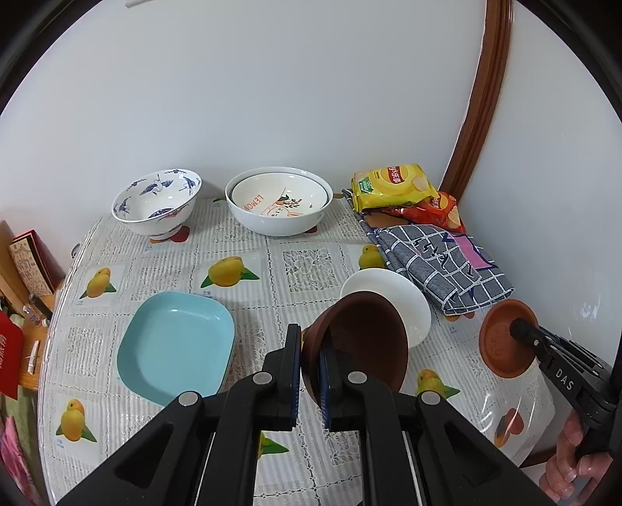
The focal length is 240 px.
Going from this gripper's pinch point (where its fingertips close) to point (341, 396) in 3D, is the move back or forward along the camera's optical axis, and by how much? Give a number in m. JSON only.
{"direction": "back", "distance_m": 0.058}

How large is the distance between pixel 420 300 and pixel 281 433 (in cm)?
23.9

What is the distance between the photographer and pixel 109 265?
0.323 m

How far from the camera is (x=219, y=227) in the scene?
0.424 metres

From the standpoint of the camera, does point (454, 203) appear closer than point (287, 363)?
No

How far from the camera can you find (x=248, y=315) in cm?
31.1

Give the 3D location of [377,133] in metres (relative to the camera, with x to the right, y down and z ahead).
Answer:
(0.166, -0.325, 0.482)

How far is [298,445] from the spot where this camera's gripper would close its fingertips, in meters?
0.172

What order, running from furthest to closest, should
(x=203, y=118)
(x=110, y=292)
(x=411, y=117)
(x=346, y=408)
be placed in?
1. (x=411, y=117)
2. (x=203, y=118)
3. (x=110, y=292)
4. (x=346, y=408)

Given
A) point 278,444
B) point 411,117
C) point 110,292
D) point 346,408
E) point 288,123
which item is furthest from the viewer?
point 411,117

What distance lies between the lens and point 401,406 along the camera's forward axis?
0.219 ft

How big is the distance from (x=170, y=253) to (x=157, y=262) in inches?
1.16

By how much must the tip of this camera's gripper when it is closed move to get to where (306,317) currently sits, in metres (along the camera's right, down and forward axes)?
(-0.001, 0.029, 0.190)

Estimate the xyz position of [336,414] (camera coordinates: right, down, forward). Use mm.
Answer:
(9, 46, 66)

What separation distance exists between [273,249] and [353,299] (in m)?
0.291

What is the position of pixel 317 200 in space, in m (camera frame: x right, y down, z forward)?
(0.019, -0.138, 0.454)

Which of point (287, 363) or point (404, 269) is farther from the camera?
point (404, 269)

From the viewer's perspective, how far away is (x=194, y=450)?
0.050m

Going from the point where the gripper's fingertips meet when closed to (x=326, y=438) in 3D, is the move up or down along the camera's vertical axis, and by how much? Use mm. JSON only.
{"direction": "down", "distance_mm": 150}

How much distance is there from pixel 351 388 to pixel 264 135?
0.493m

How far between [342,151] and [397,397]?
1.767 ft

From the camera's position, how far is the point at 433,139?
0.512 meters

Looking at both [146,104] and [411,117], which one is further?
[411,117]

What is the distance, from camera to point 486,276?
381 mm

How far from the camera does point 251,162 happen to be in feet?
1.539

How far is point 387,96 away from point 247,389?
58.9cm

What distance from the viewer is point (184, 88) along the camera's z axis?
0.312 meters
